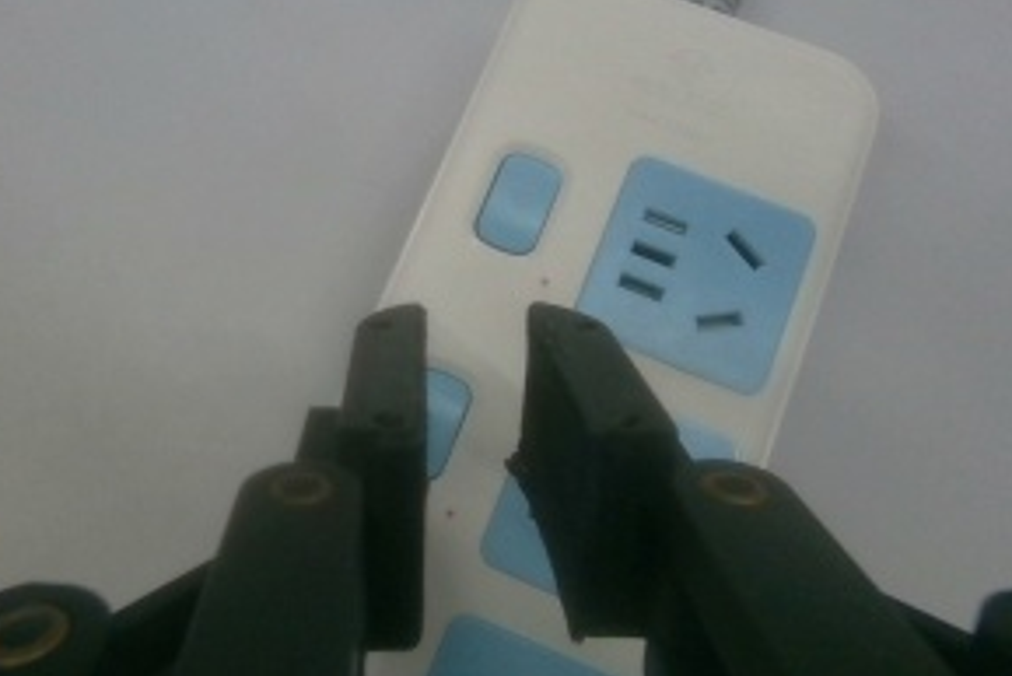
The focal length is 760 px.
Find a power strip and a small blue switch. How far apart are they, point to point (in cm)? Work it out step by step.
Power strip: at (639, 201), depth ~ 13.5 cm
Small blue switch: at (527, 183), depth ~ 13.7 cm
Difference in the image plane ~ 2.0 cm
Depth difference = 13.7 - 13.5 = 0.2 cm
Distance = sqrt(difference in the image plane**2 + depth difference**2) = sqrt(2.0**2 + 0.2**2) = 2.0 cm
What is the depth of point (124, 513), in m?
0.155
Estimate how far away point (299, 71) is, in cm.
17.4
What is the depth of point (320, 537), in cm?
6.4
